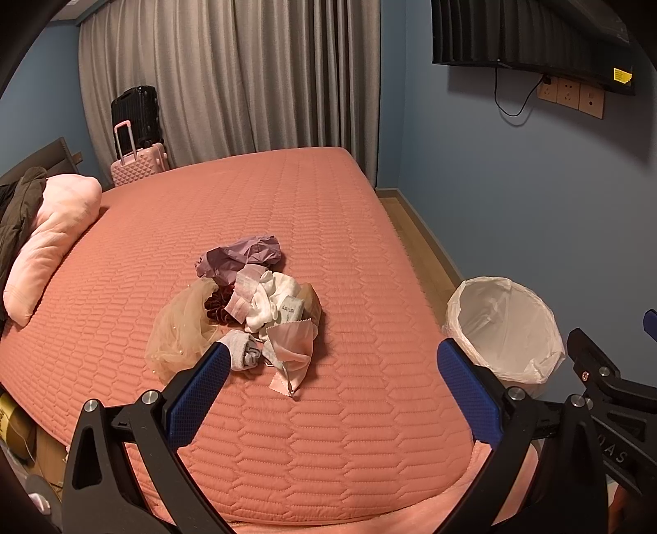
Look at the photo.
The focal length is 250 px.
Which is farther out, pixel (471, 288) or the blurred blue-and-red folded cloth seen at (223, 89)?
Can't see any blurred blue-and-red folded cloth.
Can you tell me whether pixel (264, 174) or the salmon bed seen at (329, 230) is closer to the camera?
The salmon bed seen at (329, 230).
what is distance of the white bag to the camera
471 mm.
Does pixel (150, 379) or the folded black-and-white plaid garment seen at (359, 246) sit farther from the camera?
Not in this picture.
